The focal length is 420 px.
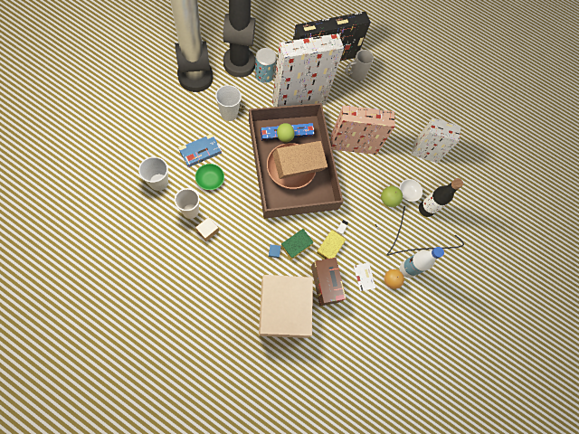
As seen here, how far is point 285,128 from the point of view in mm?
1405

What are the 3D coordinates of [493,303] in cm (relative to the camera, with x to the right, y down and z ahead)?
(68.1, 28.8, 140.2)

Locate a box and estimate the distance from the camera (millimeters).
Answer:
(436, 140), 1433 millimeters

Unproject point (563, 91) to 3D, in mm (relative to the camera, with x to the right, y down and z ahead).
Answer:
(1133, -519, 1740)

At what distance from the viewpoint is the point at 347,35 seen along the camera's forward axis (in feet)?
5.018

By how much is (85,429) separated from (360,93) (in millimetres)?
1427

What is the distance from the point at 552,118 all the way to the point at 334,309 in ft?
3.925

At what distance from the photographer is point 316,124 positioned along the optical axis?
154.9cm

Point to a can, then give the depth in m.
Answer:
(265, 65), 1.489 m

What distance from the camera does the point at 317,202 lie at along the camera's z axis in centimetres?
144.7

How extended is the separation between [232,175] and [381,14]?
3.181 ft

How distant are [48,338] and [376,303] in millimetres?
991

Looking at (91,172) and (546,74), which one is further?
(546,74)

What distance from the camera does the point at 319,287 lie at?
4.221 ft

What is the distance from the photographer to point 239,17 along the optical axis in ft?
4.419

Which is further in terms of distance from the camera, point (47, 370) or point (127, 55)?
point (127, 55)

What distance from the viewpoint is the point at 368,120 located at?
4.437 ft

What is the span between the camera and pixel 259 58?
4.880 feet
